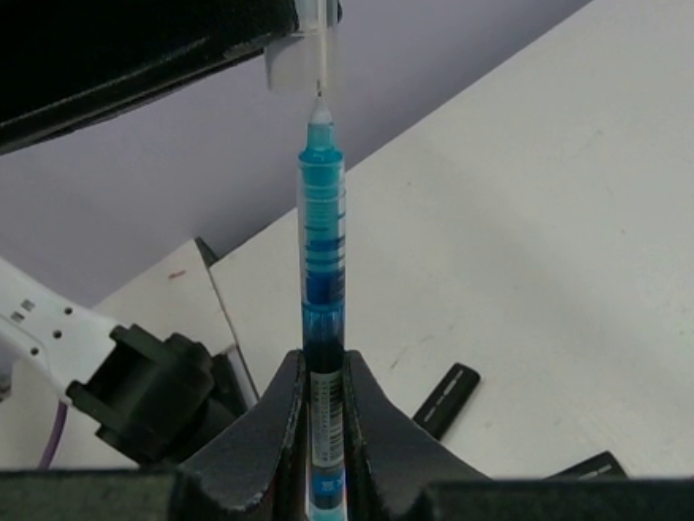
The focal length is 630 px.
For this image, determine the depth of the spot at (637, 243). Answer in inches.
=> about 19.0 inches
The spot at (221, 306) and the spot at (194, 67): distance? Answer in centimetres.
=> about 55.0 centimetres
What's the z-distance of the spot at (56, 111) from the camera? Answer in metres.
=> about 0.119 metres
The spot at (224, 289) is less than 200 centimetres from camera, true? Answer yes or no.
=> yes
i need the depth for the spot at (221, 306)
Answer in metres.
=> about 0.643 metres
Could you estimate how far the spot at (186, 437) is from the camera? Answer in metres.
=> about 0.439 metres
